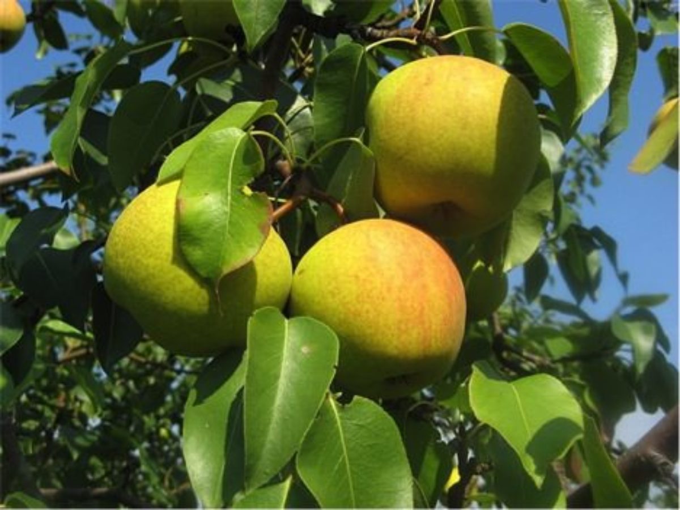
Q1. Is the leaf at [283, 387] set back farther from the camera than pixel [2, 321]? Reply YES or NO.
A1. NO

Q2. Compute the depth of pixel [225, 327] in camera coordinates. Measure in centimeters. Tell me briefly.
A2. Measured from the camera, pixel [225, 327] is 57.9 cm away.

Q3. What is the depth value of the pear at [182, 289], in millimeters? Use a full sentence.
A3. The camera sees the pear at [182, 289] at a depth of 570 mm.

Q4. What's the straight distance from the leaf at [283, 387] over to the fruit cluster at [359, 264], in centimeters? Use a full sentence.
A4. The real-world distance between the leaf at [283, 387] and the fruit cluster at [359, 264] is approximately 6.5 cm.

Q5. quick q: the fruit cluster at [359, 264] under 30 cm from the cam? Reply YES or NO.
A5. NO

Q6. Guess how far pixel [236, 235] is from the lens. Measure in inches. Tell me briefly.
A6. The range from the camera to pixel [236, 235] is 22.4 in.

